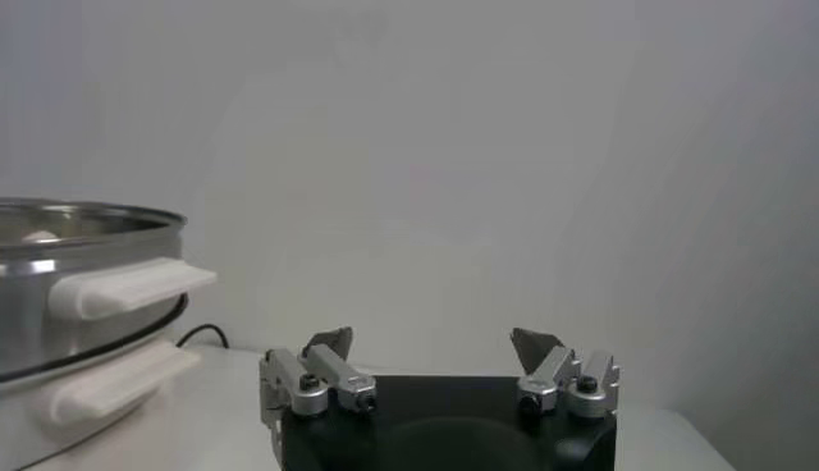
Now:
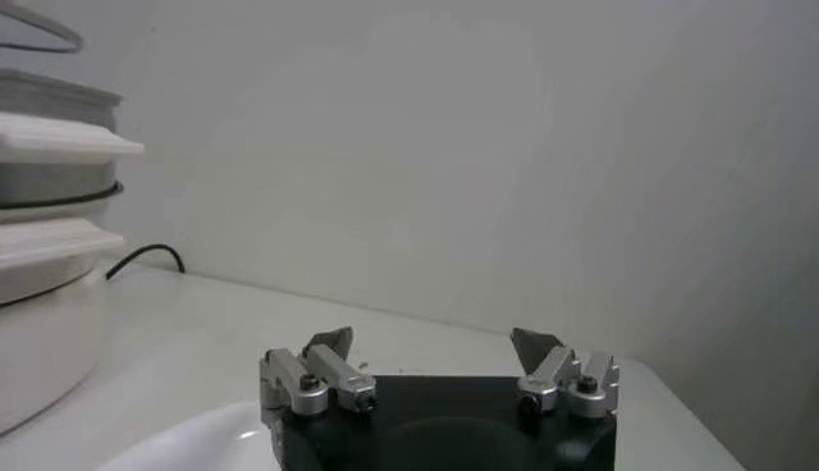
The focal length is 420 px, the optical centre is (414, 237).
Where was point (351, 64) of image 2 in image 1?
[375, 147]
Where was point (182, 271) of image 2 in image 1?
[226, 347]
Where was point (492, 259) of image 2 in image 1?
[521, 319]
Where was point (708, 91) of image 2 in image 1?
[715, 150]
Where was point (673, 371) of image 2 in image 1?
[711, 419]
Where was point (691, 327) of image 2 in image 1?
[724, 374]
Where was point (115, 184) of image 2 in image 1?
[180, 294]
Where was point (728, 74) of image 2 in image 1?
[733, 134]
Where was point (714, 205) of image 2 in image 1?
[733, 255]
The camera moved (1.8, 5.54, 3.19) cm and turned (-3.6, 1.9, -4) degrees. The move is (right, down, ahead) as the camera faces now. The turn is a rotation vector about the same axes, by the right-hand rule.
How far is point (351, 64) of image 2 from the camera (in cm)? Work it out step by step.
Match in image 1: (375, 147)
Lens distortion: small
With the camera's turn undone = (375, 147) rotated by (3.6, -1.9, 4) degrees = (368, 116)
Disparity in y = 116 - 64 = 52 px
Pixels from centre = 116 - 237 = -121 px
Depth = (focal length · move down - pixels from centre · move ahead) / disparity = (420 · 5.54 - (-121) · 3.19) / 52 = (2326.8 - (-385.99)) / 52 = 2712.79 / 52 = 52.2 cm
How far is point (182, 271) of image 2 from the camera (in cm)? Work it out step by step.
Match in image 1: (226, 347)
Lens distortion: small
With the camera's turn undone = (226, 347) rotated by (3.6, -1.9, 4) degrees = (205, 307)
Disparity in y = 307 - 271 = 36 px
Pixels from centre = 307 - 237 = 70 px
Depth = (focal length · move down - pixels from centre · move ahead) / disparity = (420 · 5.54 - 70 · 3.19) / 36 = (2326.8 - 223.3) / 36 = 2103.5 / 36 = 58.4 cm
